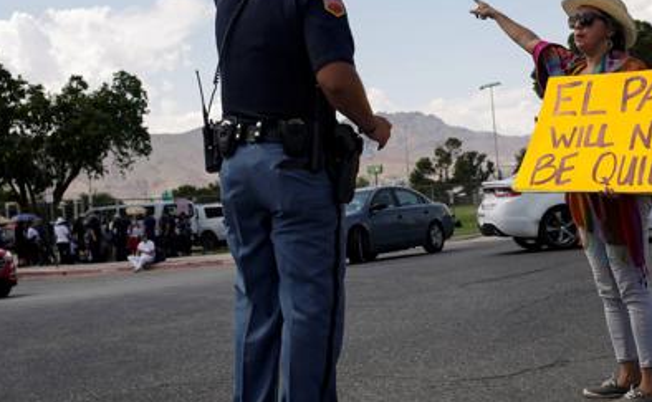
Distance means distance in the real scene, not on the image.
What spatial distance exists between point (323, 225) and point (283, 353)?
0.48m

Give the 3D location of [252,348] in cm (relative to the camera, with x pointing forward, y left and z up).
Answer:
(387, 28, -55)

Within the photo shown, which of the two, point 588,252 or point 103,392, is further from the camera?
point 103,392

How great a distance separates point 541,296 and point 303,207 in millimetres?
6404

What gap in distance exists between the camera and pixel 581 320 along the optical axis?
25.5 feet

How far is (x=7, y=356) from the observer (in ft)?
25.6

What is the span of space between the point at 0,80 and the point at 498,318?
5407 centimetres

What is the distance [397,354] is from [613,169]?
8.08 feet

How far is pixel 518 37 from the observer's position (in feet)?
17.0

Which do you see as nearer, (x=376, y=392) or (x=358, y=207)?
(x=376, y=392)

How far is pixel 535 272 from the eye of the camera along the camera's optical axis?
1271 cm

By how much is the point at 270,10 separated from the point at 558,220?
14.1 meters

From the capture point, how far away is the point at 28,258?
34351 mm

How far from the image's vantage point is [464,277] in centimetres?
1291

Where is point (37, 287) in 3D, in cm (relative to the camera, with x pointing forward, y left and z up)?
(2277, 631, -188)

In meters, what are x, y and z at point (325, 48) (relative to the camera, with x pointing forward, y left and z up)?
(3.62, 0.00, 0.54)

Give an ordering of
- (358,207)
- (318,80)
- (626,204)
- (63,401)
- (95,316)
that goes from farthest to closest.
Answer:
1. (358,207)
2. (95,316)
3. (63,401)
4. (626,204)
5. (318,80)

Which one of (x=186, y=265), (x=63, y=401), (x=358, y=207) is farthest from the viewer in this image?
(x=186, y=265)

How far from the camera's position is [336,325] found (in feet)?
12.5

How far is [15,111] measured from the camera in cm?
5759

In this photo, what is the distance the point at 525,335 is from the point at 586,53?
2864 millimetres

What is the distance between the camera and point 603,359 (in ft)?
19.4

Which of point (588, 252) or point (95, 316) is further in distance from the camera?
point (95, 316)
